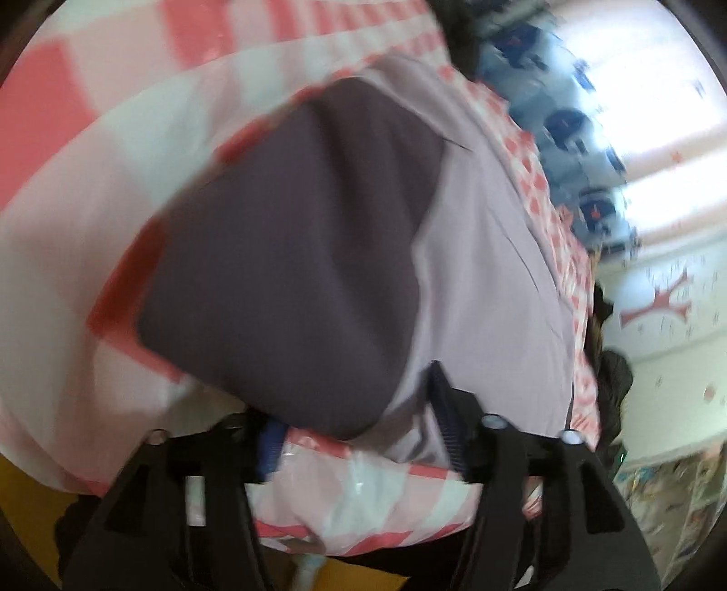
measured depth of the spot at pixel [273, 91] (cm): 15.6
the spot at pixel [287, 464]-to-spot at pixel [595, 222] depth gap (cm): 95.9
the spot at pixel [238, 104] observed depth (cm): 12.4
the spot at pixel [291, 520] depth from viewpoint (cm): 11.8
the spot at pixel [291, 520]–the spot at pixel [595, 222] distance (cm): 171.6
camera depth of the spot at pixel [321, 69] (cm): 21.8
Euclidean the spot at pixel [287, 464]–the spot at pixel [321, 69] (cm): 33.6
